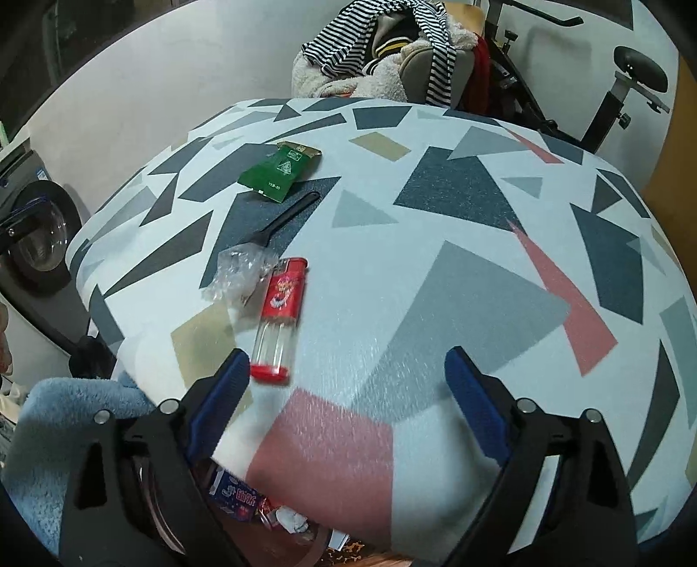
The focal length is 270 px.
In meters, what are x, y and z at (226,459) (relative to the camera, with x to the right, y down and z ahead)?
(-0.069, 0.102, 0.115)

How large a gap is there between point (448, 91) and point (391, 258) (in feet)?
2.156

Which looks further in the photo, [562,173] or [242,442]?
[562,173]

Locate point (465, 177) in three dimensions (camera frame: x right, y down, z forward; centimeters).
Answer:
(12.2, -10.6, 24.7)

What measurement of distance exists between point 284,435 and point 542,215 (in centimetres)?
27.4

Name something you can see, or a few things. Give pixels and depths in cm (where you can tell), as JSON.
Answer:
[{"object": "green packet", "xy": [278, 168], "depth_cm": 23.9}, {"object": "black plastic fork", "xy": [282, 218], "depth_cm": 22.5}, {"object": "brown trash bin", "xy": [278, 515]}, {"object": "patterned table", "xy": [436, 271], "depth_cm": 17.4}, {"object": "crumpled clear wrapper", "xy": [237, 273]}, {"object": "blue fluffy cloth", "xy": [56, 428]}]

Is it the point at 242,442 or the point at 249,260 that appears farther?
the point at 249,260

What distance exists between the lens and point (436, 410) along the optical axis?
0.392ft

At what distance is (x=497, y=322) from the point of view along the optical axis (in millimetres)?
145

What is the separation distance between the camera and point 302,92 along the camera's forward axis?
2.545 feet

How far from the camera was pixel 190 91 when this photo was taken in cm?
74.9

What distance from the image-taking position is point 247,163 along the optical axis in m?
0.313

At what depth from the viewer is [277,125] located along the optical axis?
40.1cm

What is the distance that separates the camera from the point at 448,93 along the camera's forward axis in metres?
0.558

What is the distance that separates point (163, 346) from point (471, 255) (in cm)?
23.4

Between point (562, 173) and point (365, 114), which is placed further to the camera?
point (365, 114)

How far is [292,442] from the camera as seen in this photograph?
0.117m

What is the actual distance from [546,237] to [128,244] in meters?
0.443
